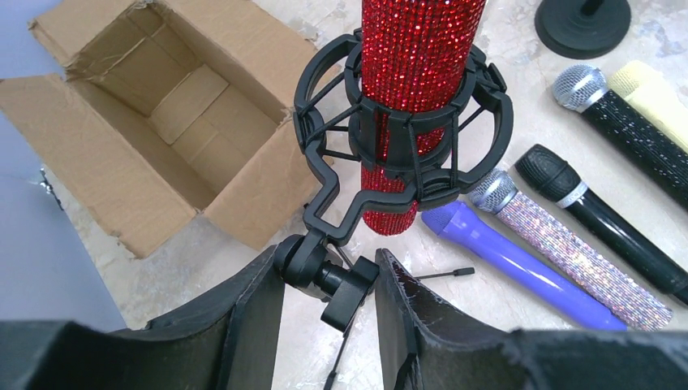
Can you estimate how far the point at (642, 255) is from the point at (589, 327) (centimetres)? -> 9.4 centimetres
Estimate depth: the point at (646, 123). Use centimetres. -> 38.1 centimetres
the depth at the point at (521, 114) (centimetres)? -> 43.7 centimetres
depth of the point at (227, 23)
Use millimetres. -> 364 millimetres
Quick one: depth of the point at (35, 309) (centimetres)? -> 39.1 centimetres
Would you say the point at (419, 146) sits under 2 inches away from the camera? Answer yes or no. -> no
